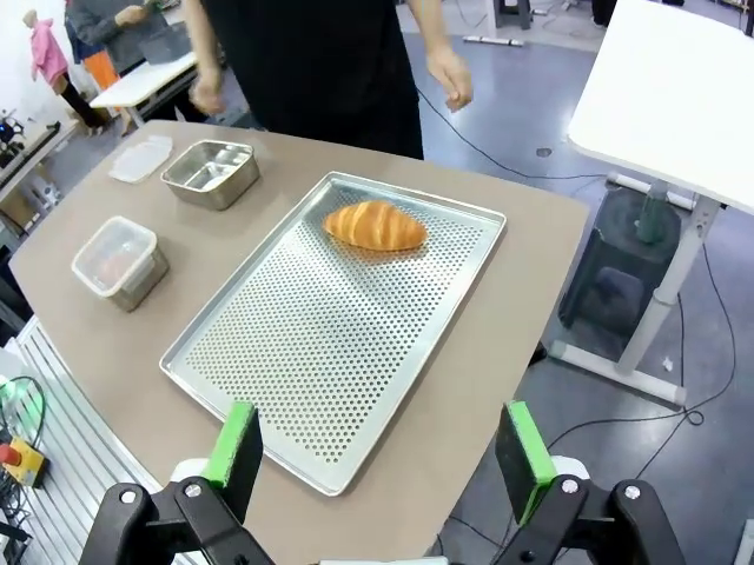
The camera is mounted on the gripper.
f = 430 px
**Along the camera's axes, how far is it from the perforated metal tray at (x=323, y=328) to the croissant at (x=375, y=226) in each of left/right, up/down and forward/back? Measure in centimeters.**
Right by 6.2 centimeters, then up by 12.7 centimeters, then forward by 2.9 centimeters

**Is the width of the croissant greater than 4 centimeters? Reply YES or NO.**
YES

